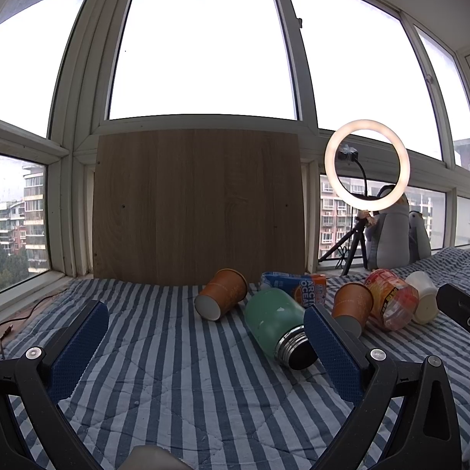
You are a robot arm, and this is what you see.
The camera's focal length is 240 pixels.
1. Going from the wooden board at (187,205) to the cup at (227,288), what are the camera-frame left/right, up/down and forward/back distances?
3.3 inches right, then 6.4 inches down, then 7.2 inches back
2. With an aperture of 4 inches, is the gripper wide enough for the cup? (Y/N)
Y
